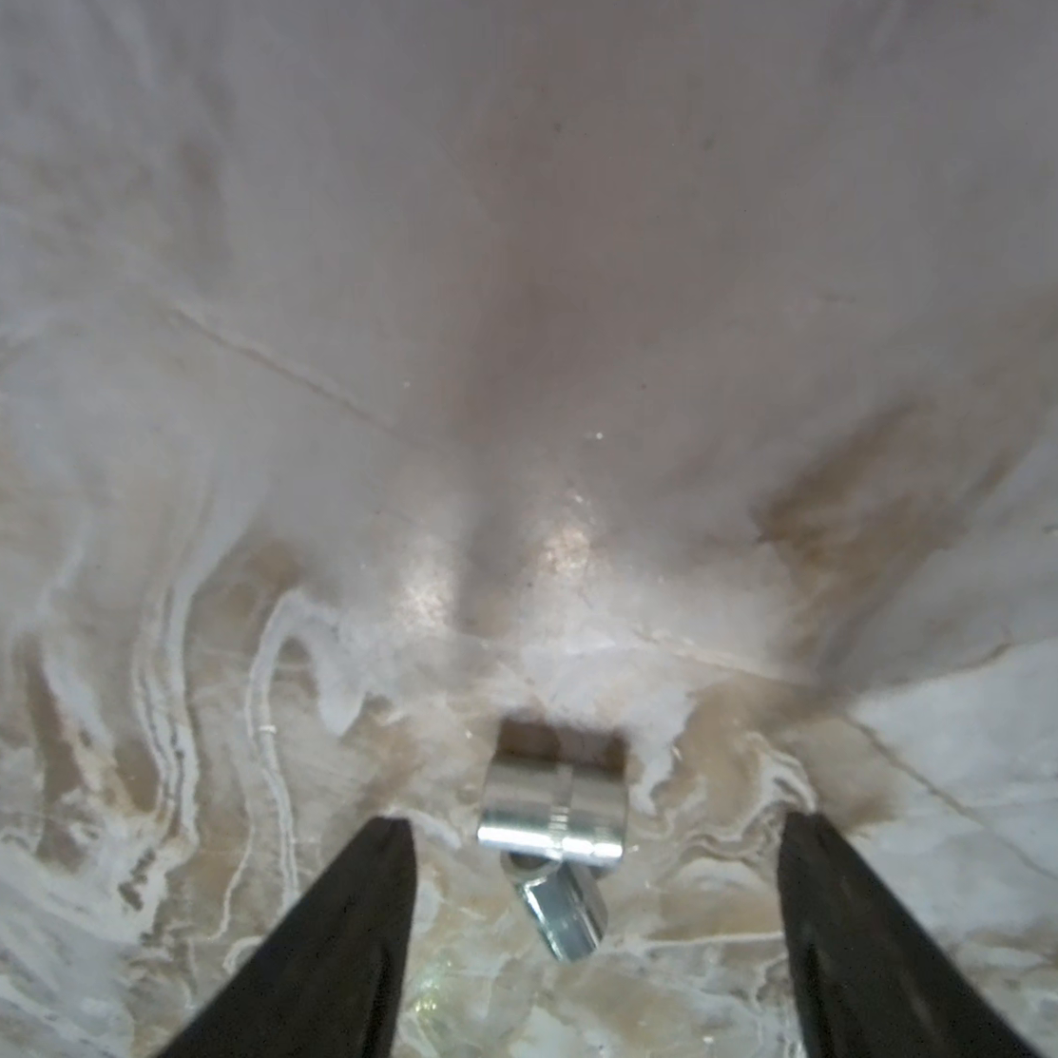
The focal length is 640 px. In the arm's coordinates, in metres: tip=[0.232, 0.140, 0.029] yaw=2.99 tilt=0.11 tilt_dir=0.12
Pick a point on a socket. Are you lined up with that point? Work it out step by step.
Socket: pixel (556, 813)
Spot straight below the gripper: (612, 761)
Offset right in the picture ~ -0.009 m
Offset up in the picture ~ -0.005 m
Picture right, in the arm's axes = (cos(yaw), sin(yaw)) = (cos(2.99), sin(2.99)) = (-0.989, 0.151)
Picture up, in the arm's axes = (-sin(yaw), cos(yaw)) = (-0.151, -0.989)
Move = offset right * picture right + offset up * picture up = -0.009 * (-0.989, 0.151) + (-0.005) * (-0.151, -0.989) = (0.010, 0.004) m
Goal = tip + move = (0.232, 0.140) + (0.010, 0.004) = (0.242, 0.144) m
Length of the move = sqrt(0.010**2 + 0.004**2) = 0.011 m
Lined up (within 0.02 m)? 0.011 < 0.02, so yes
